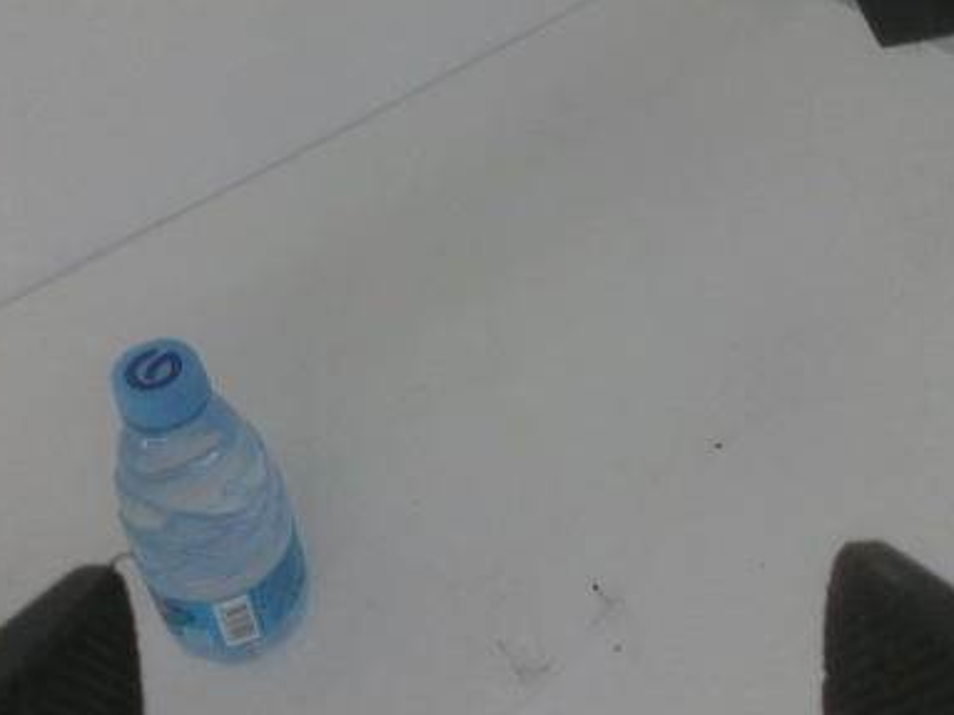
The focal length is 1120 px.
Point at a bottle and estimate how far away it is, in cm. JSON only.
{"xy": [205, 509], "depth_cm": 41.0}
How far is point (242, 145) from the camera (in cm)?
69.8
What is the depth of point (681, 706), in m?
0.47
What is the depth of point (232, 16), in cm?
63.5
